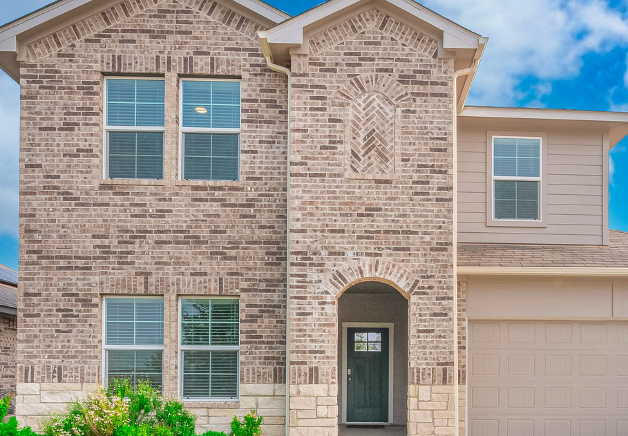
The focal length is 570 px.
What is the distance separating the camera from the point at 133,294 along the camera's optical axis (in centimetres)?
938

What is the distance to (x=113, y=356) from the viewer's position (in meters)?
9.37

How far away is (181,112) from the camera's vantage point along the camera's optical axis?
9873mm

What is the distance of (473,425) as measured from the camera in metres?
9.42

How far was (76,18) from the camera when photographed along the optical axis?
1009cm

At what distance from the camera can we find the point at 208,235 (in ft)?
30.8

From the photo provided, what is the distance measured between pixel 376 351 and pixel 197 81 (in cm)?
664

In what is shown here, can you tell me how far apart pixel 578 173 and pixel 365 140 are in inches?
190

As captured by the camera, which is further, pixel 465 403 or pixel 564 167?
pixel 564 167

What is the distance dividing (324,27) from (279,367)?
5.37 metres

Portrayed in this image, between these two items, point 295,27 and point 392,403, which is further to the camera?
point 392,403

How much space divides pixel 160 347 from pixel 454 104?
6.04 m

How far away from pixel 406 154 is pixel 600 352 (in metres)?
5.05

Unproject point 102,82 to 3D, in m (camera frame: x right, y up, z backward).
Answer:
(-3.35, 2.14, -9.99)

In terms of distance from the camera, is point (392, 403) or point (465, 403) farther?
point (392, 403)

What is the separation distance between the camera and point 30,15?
32.9 feet

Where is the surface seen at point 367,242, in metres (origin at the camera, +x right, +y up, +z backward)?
(0.83, -0.38, -8.64)

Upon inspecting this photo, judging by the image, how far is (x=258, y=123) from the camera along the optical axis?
967cm

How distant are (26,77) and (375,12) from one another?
5.65 meters

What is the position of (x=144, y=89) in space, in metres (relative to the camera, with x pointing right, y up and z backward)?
(-2.70, 2.05, -9.99)

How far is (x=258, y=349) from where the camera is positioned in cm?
909
